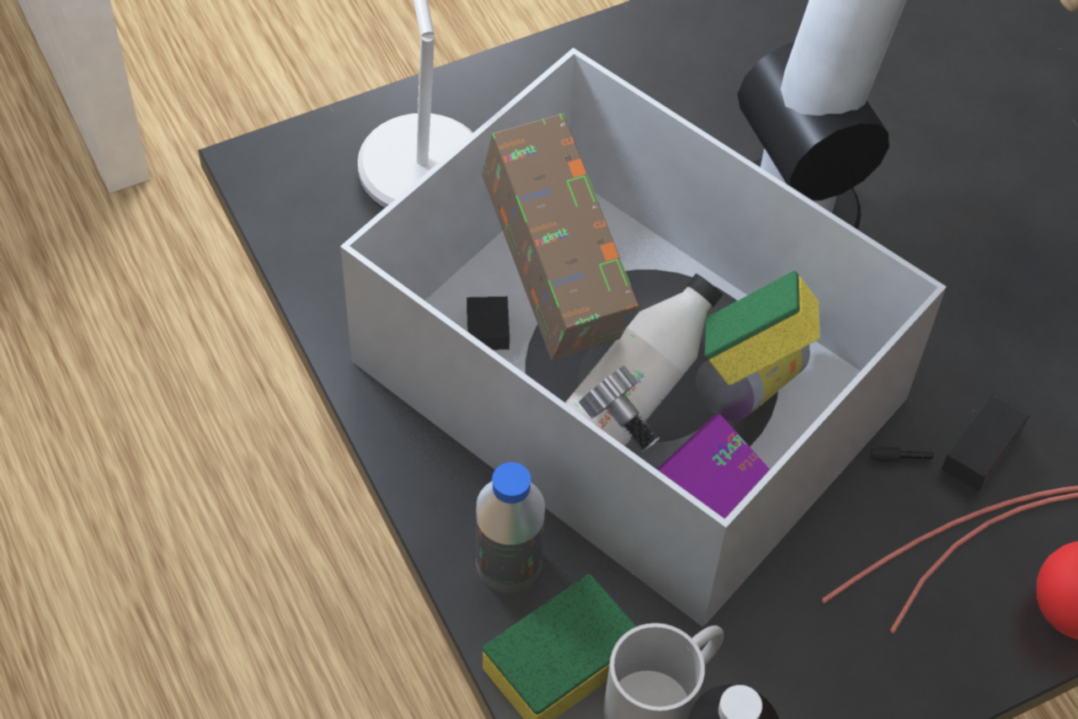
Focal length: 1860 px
Distance of the box at (557, 237) from the lens?
A: 52 cm B: 88 cm C: 149 cm D: 252 cm
-> C
What's the camera's distance to the mug at (658, 672)?
A: 328 cm B: 151 cm
-> B
Pixel (412, 136) or pixel (1068, 703), farther from camera?
A: pixel (1068, 703) B: pixel (412, 136)
-> A
Please tell me whether pixel (602, 192) or the sponge at (762, 327) is farther from the camera.
A: pixel (602, 192) B: the sponge at (762, 327)
-> A
Depth of pixel (742, 447) from the viewer?
A: 73 cm B: 156 cm C: 16 cm D: 34 cm
-> B
The box at (557, 237) to the sponge at (762, 327), how far?
A: 47 cm B: 29 cm C: 76 cm D: 18 cm
-> D
